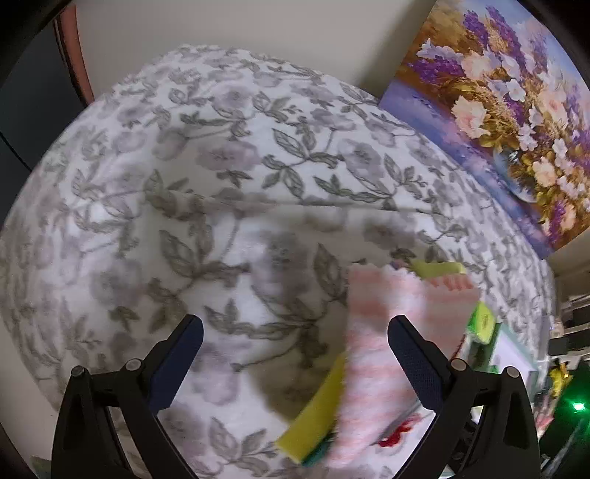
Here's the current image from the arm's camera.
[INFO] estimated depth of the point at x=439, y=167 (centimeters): 30.6
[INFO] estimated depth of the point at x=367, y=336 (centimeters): 11.3
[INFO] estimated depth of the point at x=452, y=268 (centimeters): 19.3
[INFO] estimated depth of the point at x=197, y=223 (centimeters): 20.6
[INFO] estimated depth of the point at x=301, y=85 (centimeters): 30.7
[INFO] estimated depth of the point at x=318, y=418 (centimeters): 12.0
